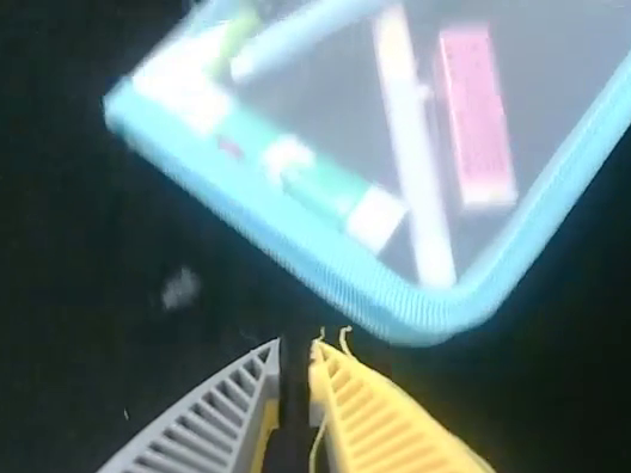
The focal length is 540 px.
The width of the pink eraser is 18 mm.
